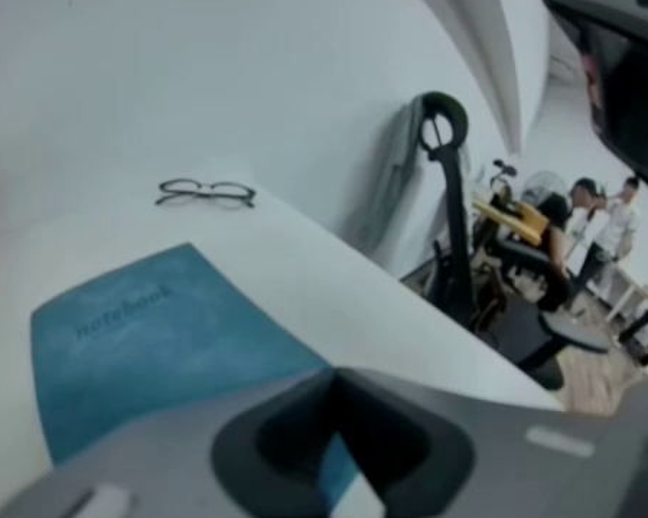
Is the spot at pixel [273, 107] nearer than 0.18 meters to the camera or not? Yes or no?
no

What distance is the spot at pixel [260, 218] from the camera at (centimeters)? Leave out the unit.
27.3

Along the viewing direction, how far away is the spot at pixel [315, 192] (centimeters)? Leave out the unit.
51.9

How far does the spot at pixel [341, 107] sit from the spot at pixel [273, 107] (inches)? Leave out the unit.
6.6

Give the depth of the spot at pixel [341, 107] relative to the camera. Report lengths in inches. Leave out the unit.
16.7

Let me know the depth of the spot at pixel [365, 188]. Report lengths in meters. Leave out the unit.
0.642

